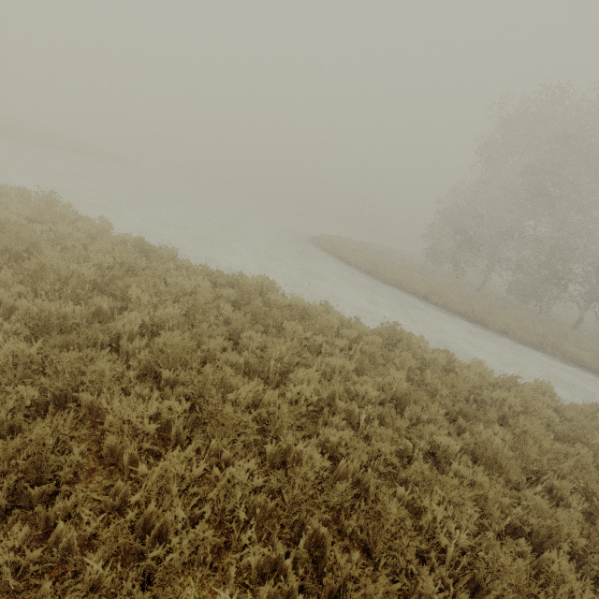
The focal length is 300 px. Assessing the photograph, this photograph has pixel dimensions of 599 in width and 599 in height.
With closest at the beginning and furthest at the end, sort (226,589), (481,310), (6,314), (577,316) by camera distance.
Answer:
(226,589), (6,314), (481,310), (577,316)

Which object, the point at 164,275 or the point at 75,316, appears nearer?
the point at 75,316

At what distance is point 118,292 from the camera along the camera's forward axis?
19.4ft

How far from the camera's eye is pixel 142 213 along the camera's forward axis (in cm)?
1625

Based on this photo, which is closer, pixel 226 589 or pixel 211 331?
pixel 226 589

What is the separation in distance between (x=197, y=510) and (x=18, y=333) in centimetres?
375

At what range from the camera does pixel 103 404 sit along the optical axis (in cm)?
314

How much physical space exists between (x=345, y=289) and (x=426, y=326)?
13.1ft

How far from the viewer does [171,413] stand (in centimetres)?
373

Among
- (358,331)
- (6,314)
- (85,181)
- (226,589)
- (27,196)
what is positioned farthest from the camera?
(85,181)

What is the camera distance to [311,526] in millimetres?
3074

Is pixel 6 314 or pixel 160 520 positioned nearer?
pixel 160 520

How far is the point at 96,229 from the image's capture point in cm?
888

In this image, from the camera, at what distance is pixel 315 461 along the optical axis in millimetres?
3627

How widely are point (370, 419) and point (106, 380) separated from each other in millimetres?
4046

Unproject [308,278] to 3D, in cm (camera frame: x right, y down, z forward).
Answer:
(43, -102, 1445)

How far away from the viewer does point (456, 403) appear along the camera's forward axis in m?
6.42

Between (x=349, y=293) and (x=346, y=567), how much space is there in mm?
12123

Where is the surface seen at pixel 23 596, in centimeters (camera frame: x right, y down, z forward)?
(-199, 215, 217)

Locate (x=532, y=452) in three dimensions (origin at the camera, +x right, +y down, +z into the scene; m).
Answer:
(4.27, 2.81, 5.50)

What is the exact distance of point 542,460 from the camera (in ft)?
16.7
